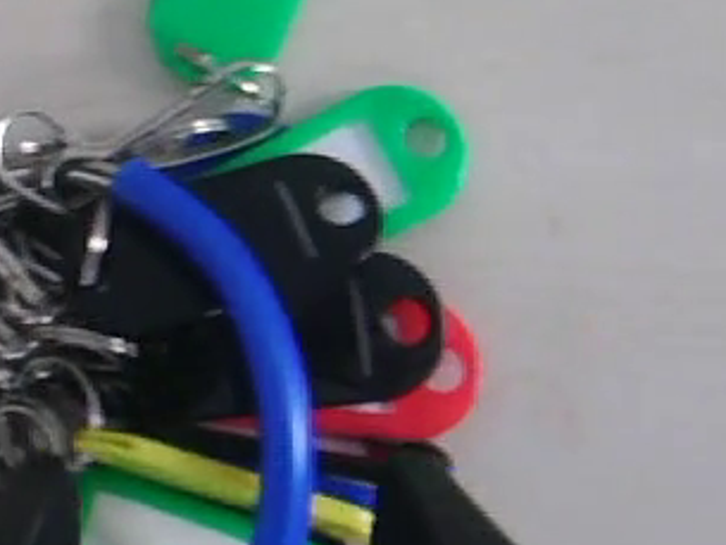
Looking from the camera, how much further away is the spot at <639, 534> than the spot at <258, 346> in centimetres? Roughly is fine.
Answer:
3
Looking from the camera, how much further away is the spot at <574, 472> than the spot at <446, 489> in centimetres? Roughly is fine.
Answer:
7
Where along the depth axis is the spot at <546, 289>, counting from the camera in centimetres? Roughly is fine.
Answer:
18
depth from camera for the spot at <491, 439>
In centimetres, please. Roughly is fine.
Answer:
18
